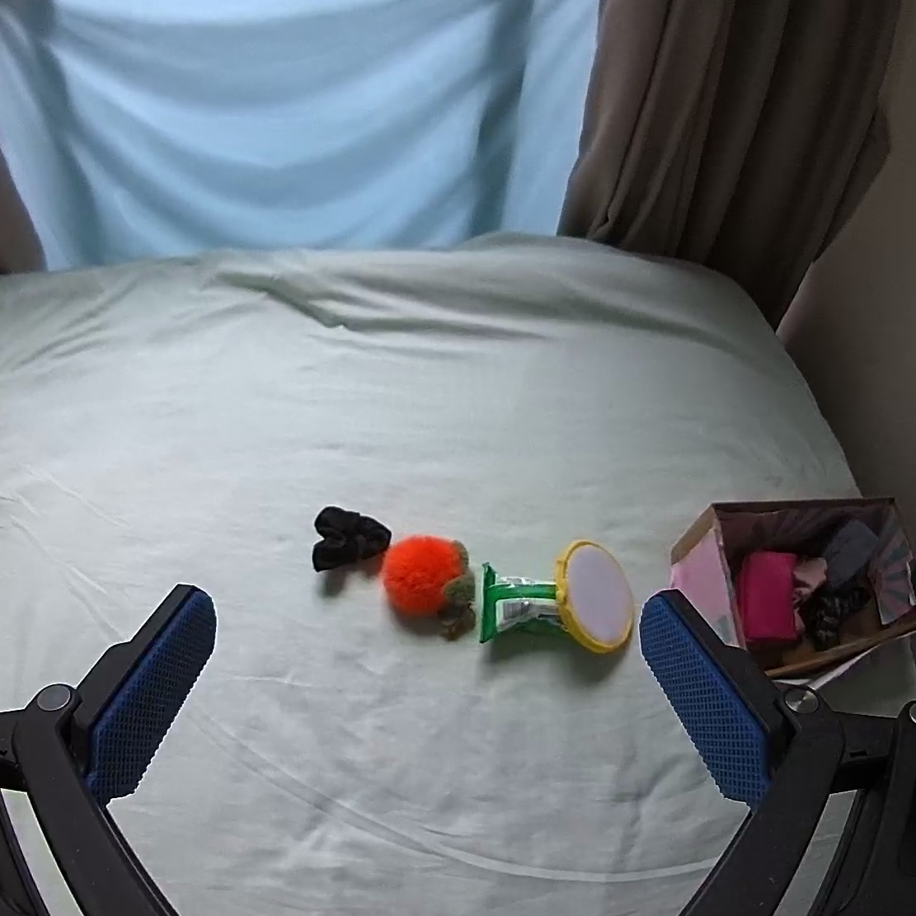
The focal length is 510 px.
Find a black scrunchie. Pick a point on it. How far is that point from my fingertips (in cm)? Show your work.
Where the fingertips would meet: at (426, 588), depth ≈ 13.1 cm
Black scrunchie: at (348, 538), depth ≈ 45.5 cm
Forward = object depth − fingertip depth = 45.5 − 13.1 = 32.4 cm
Right of the fingertips ≈ -7.2 cm
Down from the fingertips ≈ 4.0 cm
Total distance = √(forward² + right² + down²) = √(32.4² + (-7.2)² + 4.0²) = 33.4 cm
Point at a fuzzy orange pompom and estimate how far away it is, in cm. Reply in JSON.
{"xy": [422, 574], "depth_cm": 42.5}
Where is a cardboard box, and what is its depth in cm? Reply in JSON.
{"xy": [702, 538], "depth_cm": 41.8}
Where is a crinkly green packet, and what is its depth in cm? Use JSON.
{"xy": [517, 613], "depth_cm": 40.9}
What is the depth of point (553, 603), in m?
0.407
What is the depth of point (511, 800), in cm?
33.7
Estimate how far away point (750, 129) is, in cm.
57.9
